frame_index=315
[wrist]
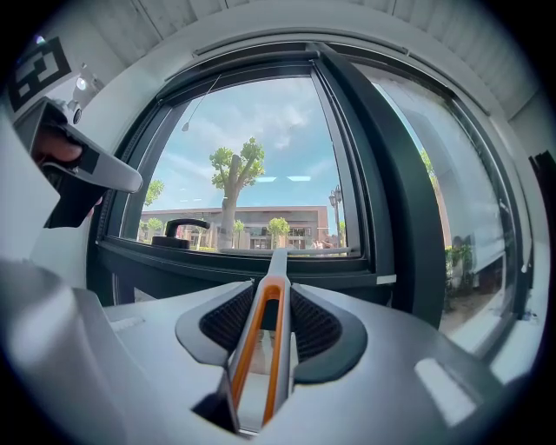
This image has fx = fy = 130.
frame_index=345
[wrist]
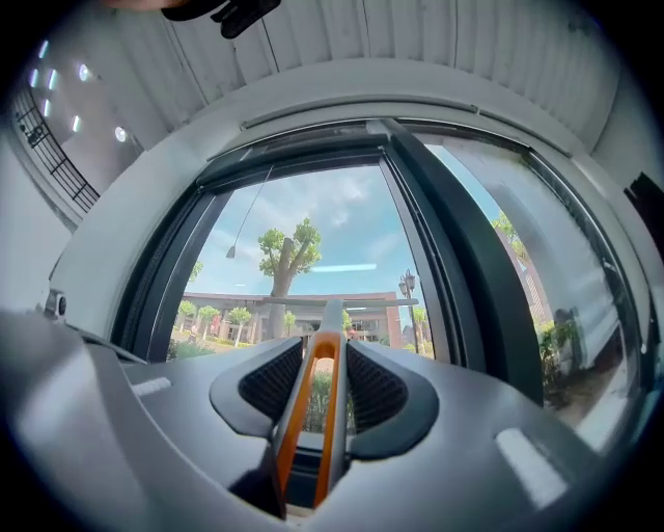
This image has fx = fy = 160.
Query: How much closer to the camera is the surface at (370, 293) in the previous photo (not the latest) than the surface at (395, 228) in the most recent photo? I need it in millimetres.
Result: 228 mm
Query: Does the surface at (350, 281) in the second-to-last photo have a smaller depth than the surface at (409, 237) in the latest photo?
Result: yes
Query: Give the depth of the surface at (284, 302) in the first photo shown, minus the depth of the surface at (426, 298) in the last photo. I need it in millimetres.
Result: -168 mm
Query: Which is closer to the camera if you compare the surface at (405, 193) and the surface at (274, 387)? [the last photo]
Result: the surface at (274, 387)
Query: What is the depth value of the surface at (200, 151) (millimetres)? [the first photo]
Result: 377 mm
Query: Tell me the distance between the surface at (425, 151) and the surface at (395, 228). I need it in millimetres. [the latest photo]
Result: 256 mm
